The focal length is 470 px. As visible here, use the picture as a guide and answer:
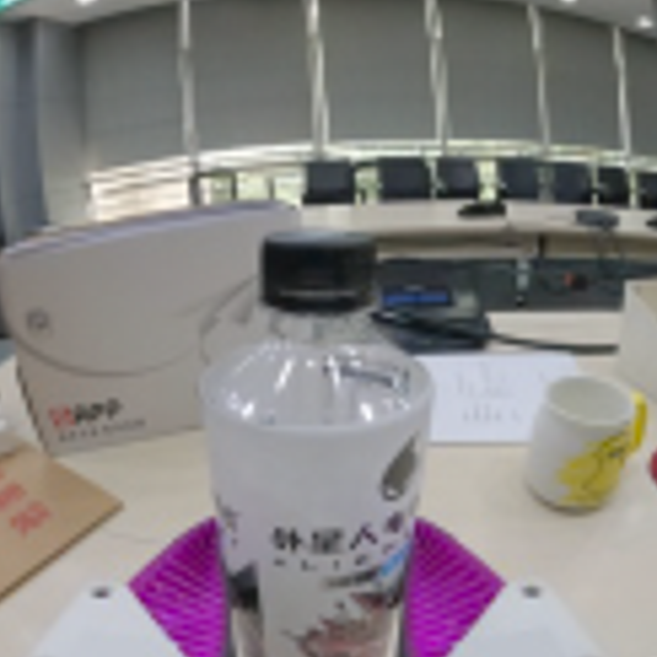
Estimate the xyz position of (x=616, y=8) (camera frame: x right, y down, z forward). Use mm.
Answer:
(3384, -3761, 3643)

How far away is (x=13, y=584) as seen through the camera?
0.847ft

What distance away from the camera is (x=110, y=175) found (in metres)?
4.79

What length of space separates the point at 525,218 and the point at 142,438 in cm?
188.8

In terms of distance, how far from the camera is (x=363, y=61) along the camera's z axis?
4.56 m

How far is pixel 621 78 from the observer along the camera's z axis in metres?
4.53

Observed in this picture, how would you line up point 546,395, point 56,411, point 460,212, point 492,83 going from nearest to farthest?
1. point 546,395
2. point 56,411
3. point 460,212
4. point 492,83

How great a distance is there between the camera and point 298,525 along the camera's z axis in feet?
0.30

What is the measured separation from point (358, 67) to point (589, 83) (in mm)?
2948

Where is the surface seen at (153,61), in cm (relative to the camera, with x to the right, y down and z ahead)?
(-194.0, -299.5, 438.4)

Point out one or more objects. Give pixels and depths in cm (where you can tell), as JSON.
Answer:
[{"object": "clear plastic water bottle", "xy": [315, 492]}, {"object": "yellow cup", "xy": [589, 438], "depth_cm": 30.1}]

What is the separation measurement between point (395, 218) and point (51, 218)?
3.70m

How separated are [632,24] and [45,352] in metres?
6.74

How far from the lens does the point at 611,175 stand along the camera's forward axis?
4.63 metres

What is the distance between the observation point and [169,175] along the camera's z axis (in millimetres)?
4840

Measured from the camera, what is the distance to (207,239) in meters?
0.44

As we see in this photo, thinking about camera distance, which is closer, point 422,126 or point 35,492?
point 35,492

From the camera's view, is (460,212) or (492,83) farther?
(492,83)
